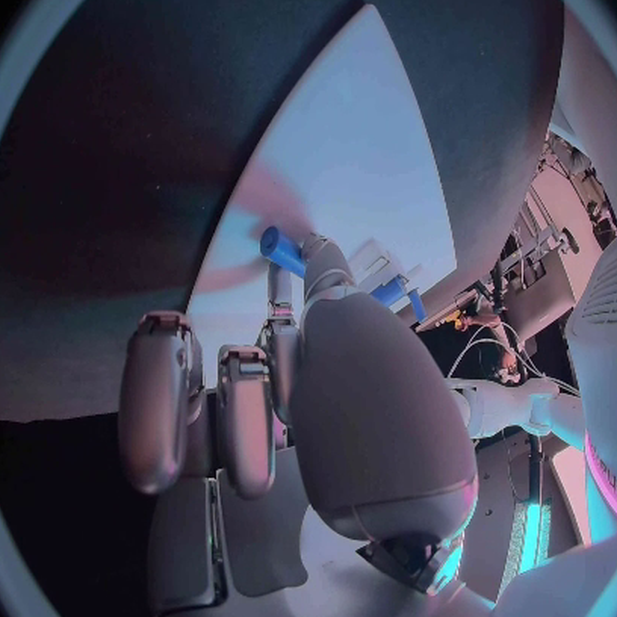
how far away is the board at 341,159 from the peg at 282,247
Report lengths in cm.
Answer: 4.7
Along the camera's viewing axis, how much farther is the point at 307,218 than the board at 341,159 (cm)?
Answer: 2.5
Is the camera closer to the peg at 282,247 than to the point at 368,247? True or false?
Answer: true
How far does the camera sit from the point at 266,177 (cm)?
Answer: 8.4
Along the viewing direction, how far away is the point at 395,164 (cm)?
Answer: 10.1
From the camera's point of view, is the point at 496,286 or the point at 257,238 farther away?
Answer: point at 496,286
